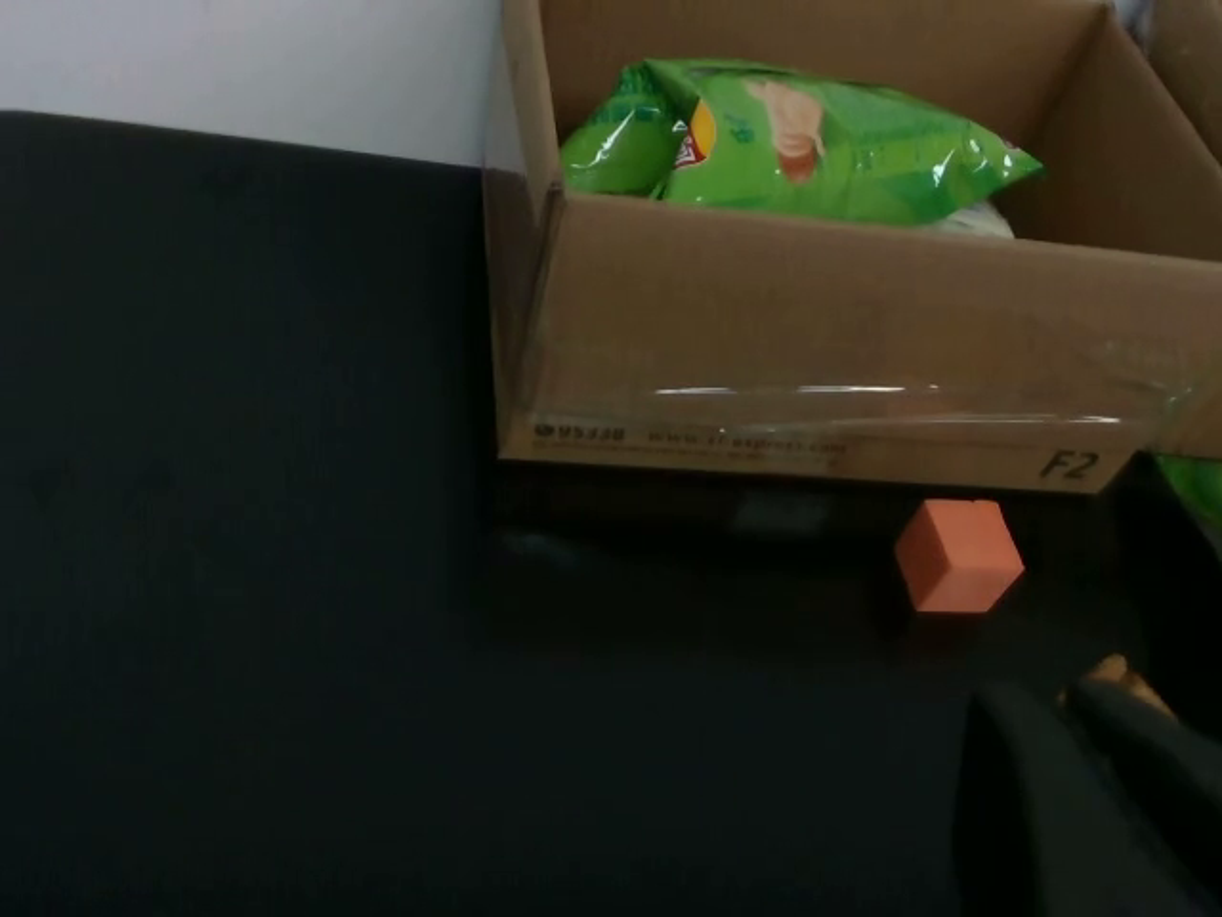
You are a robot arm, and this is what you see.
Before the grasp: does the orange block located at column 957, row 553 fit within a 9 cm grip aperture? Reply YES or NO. YES.
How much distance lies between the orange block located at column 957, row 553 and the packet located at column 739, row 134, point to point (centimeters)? Around 20.3 cm, point to point.
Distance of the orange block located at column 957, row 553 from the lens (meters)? Its depth is about 0.507 m.
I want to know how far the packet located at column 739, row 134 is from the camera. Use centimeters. It's about 45.5 cm away.
